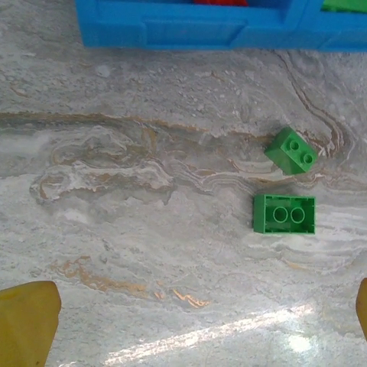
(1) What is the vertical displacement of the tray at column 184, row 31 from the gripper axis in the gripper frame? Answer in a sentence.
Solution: In the tool frame, the up-or-down offset from the tool line to the tray at column 184, row 31 is 7.8 centimeters up.
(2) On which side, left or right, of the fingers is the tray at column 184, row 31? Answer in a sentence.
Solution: Relative to my fingers, the tray at column 184, row 31 is on my left.
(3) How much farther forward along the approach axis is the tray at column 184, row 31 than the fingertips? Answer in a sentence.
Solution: Projected onto the approach axis, the distance from the fingertips to the tray at column 184, row 31 comes to 16.5 centimeters.
